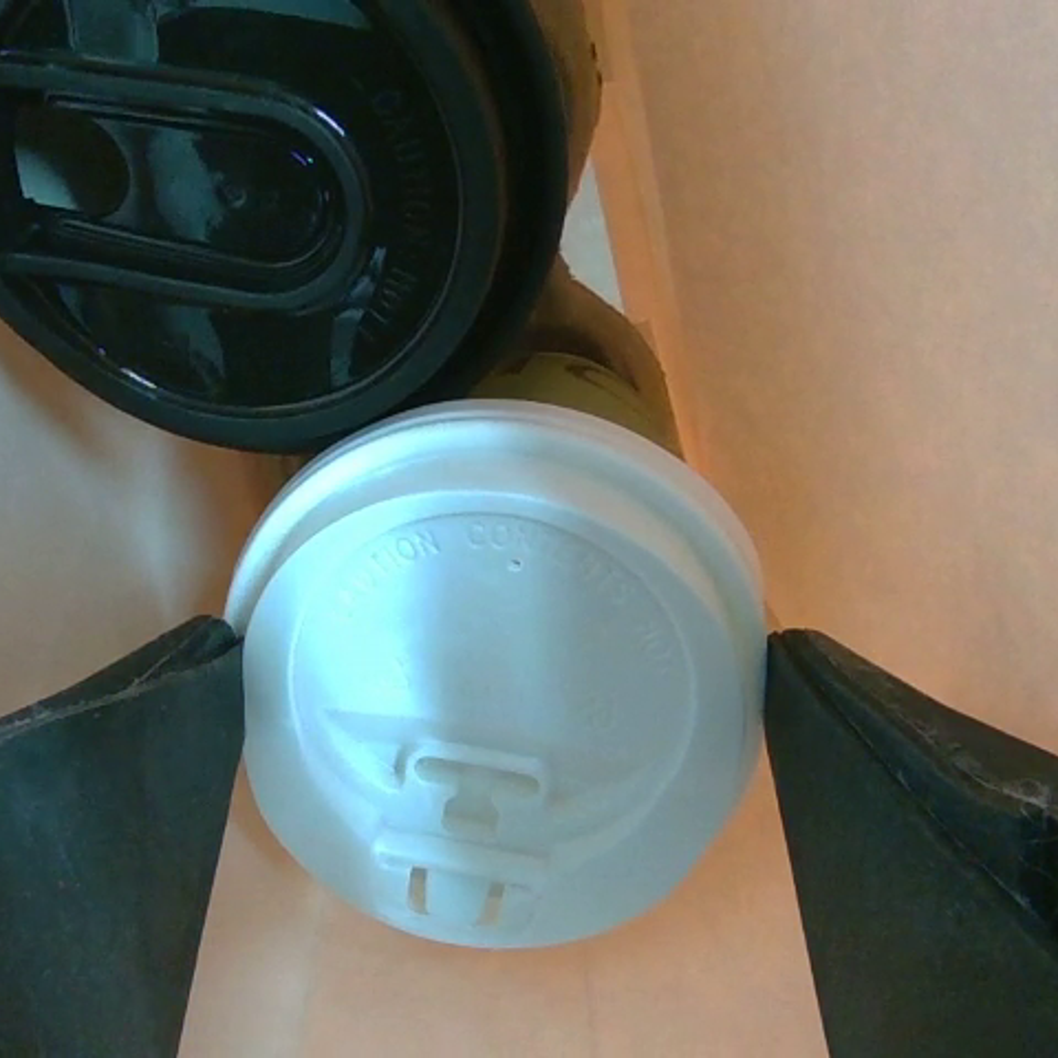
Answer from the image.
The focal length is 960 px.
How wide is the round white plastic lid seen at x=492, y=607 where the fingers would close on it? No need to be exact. 75 millimetres
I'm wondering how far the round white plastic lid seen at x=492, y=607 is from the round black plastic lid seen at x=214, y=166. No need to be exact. 70 millimetres
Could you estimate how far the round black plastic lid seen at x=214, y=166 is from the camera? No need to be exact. 128 millimetres
